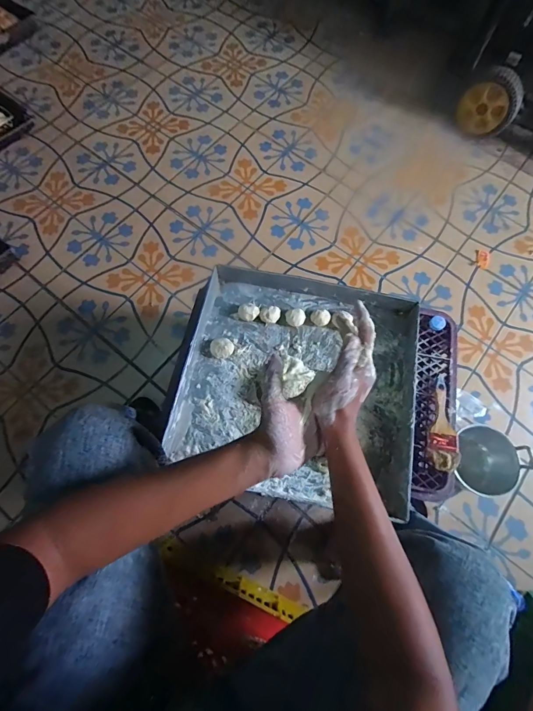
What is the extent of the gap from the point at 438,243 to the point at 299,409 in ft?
3.471

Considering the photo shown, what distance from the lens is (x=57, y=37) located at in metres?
1.428

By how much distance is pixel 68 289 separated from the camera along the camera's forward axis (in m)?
1.088

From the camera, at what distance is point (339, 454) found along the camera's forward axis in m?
0.398

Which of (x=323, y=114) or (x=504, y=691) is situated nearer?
(x=504, y=691)

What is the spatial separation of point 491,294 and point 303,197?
73.7 centimetres

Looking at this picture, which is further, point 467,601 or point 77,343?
point 77,343

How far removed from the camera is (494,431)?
0.883m

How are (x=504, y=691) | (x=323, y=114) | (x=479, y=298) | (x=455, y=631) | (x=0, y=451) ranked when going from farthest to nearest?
(x=323, y=114)
(x=479, y=298)
(x=0, y=451)
(x=504, y=691)
(x=455, y=631)

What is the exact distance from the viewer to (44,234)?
3.773 ft

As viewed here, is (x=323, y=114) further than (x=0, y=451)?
Yes

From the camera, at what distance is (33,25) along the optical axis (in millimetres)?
1439

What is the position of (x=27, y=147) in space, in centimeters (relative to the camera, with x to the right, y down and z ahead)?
(-90.5, -78.9, 125.1)

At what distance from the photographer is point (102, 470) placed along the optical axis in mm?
411

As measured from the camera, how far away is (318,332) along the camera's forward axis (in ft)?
2.473

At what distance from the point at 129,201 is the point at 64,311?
0.460 metres

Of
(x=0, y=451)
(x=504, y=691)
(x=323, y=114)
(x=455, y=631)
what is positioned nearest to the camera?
(x=455, y=631)

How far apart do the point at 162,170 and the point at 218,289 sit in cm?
78.2

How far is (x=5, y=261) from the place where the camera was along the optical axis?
42.72 inches

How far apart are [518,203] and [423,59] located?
75.1 cm

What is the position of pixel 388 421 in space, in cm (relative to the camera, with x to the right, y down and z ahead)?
(25.0, 13.5, 67.6)

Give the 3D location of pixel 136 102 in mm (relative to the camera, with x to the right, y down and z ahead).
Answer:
(-533, -1041, 1361)

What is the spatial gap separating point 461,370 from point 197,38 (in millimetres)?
1813
